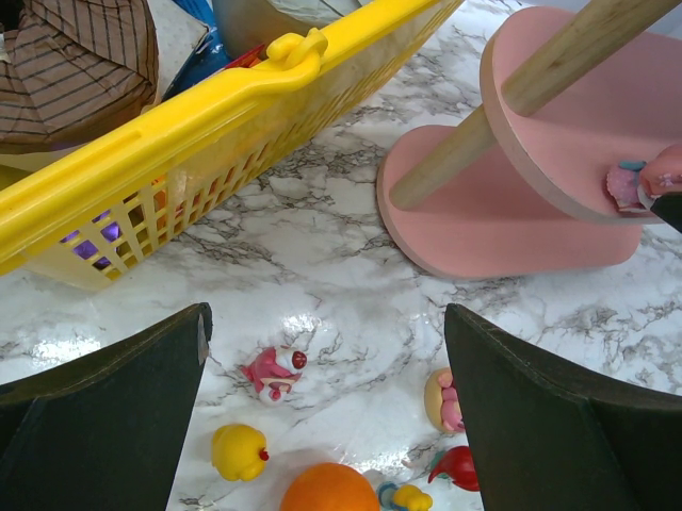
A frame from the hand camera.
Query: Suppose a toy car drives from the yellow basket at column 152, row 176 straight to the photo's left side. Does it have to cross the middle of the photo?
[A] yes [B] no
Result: B
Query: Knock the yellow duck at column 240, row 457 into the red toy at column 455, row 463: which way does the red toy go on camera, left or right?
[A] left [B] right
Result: B
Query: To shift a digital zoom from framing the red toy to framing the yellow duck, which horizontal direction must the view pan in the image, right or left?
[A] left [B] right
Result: A
